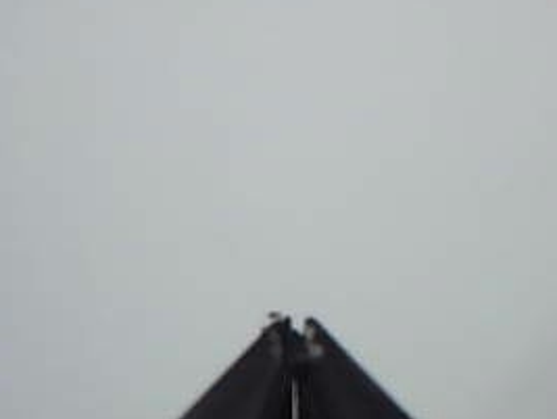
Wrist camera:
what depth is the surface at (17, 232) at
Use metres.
0.785

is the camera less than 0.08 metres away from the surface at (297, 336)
no

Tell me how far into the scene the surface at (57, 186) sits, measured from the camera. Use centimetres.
77.9

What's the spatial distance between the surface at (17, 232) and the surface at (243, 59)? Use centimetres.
23.4

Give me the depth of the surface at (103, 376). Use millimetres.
813

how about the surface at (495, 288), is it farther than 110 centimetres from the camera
no

